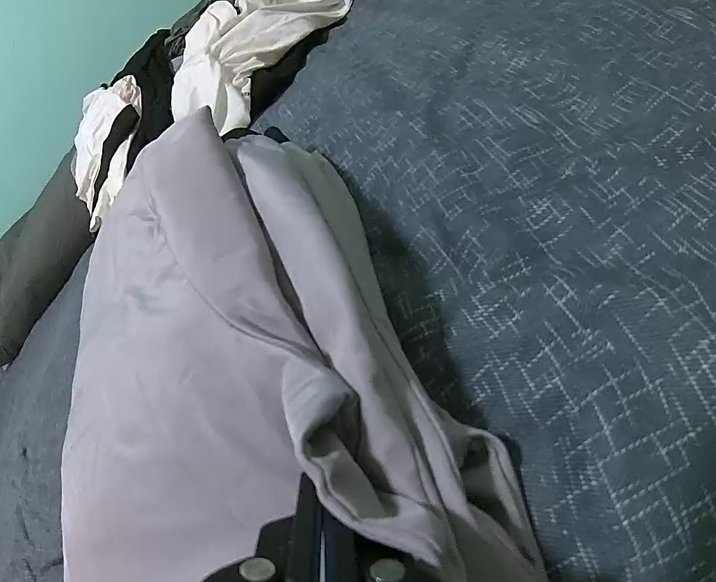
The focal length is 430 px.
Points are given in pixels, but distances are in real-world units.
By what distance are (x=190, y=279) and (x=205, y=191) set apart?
0.046 m

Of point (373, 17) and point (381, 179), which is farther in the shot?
point (373, 17)

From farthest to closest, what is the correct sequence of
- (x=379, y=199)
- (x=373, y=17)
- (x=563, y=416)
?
(x=373, y=17) → (x=379, y=199) → (x=563, y=416)

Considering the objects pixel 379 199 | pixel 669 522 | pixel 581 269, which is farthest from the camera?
pixel 379 199

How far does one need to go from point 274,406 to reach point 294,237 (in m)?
0.061

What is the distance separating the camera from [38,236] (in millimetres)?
818

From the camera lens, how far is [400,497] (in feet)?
0.307

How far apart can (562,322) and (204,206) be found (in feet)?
0.472

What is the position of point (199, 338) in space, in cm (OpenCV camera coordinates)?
(-5.5, 1.5, 14.1)

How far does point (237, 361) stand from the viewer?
5.08 inches

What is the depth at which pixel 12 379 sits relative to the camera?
0.876m

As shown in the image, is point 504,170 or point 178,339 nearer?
point 178,339

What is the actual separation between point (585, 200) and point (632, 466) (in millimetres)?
103

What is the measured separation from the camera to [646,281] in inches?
4.69

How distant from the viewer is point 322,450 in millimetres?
99

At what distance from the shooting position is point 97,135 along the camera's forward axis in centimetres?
61.7

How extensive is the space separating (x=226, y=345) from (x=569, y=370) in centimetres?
10.9

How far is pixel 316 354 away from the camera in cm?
12.2

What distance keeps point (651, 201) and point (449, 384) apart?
0.106m

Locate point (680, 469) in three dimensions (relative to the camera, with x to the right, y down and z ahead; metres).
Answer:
(0.086, 0.040, 0.082)

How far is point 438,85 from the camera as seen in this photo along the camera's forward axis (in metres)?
0.270

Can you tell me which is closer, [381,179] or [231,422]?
[231,422]

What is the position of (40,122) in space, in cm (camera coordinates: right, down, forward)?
(-85.0, -52.9, 89.5)
